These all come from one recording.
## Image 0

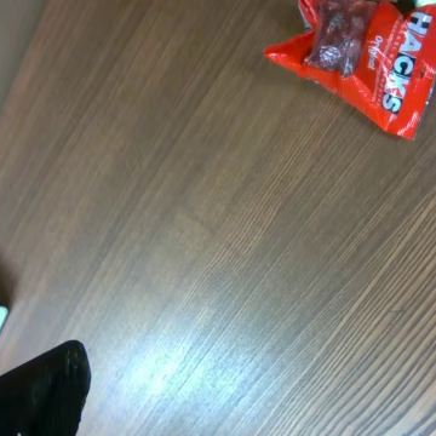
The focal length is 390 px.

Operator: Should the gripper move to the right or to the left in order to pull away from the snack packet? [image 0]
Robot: Left
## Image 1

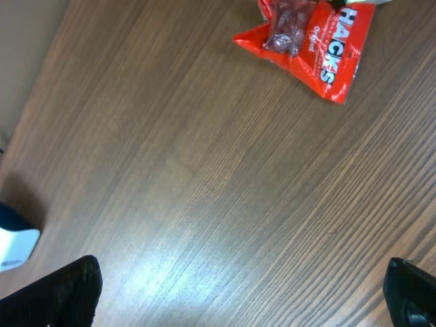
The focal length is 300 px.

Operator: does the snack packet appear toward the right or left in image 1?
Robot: Right
